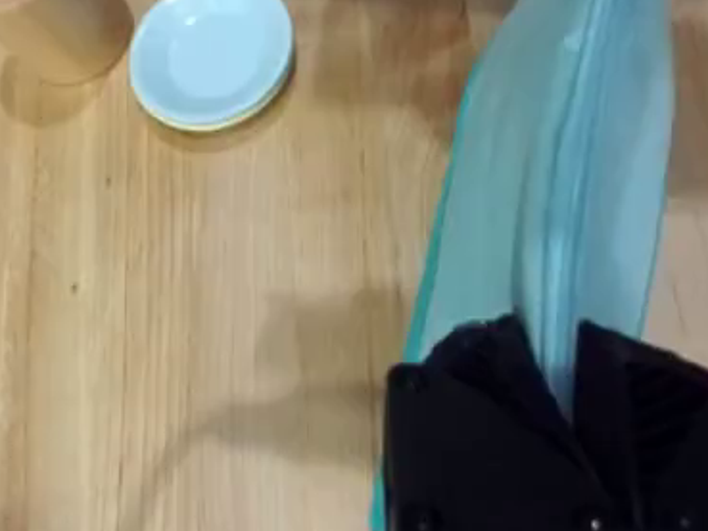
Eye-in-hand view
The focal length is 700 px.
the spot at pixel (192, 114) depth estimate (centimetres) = 31.9
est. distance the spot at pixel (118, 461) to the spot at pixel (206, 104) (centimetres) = 16.1
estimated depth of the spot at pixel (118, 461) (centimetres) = 28.9
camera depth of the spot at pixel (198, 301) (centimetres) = 30.5
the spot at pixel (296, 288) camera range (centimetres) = 29.9
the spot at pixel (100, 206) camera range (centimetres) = 32.9
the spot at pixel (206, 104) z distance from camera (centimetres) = 32.3
